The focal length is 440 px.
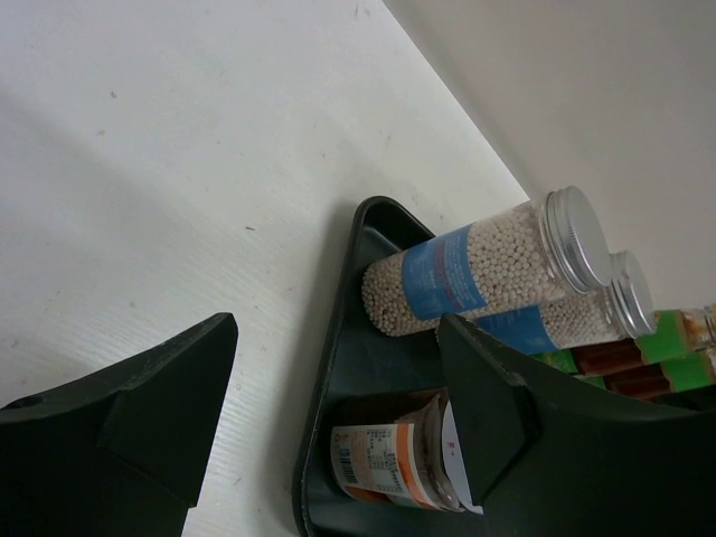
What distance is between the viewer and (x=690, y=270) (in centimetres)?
69.3

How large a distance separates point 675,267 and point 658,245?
0.206 feet

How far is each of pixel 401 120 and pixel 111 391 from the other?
400mm

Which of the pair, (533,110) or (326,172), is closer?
(326,172)

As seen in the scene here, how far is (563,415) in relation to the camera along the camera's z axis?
0.062 meters

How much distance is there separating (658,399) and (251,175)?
0.409 m

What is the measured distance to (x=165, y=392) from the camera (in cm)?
9.5

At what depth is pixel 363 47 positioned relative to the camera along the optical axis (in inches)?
16.32

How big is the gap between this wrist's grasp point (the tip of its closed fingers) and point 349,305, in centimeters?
15.4

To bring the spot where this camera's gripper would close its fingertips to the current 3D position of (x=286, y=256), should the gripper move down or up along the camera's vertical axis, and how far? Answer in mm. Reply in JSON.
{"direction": "up", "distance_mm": 28}

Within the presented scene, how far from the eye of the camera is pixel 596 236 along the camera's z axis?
0.788ft

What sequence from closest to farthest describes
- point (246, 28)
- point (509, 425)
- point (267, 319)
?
point (509, 425), point (267, 319), point (246, 28)

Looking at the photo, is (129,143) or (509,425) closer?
(509,425)

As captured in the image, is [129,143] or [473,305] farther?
[473,305]

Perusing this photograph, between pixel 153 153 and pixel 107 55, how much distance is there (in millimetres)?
56

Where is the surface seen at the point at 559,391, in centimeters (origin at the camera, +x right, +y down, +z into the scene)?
(3.8, 2.1, 7.9)

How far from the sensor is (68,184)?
0.196 metres

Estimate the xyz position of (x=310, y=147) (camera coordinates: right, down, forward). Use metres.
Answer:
(-0.029, -0.094, 0.320)

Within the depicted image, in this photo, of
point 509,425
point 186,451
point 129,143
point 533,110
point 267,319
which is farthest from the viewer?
point 533,110

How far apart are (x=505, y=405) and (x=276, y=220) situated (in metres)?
0.216

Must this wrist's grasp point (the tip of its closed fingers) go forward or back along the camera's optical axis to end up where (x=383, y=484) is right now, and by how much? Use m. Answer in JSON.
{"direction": "forward", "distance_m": 0.064}

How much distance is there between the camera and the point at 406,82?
1.503ft

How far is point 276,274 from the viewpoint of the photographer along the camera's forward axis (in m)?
0.267

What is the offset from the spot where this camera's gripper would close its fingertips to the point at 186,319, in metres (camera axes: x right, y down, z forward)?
(-0.077, 0.006, 0.069)

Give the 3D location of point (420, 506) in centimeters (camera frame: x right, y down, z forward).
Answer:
(3.4, 11.1, 20.8)

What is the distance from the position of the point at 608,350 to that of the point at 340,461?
0.771 feet

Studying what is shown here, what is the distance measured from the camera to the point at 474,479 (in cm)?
10.8
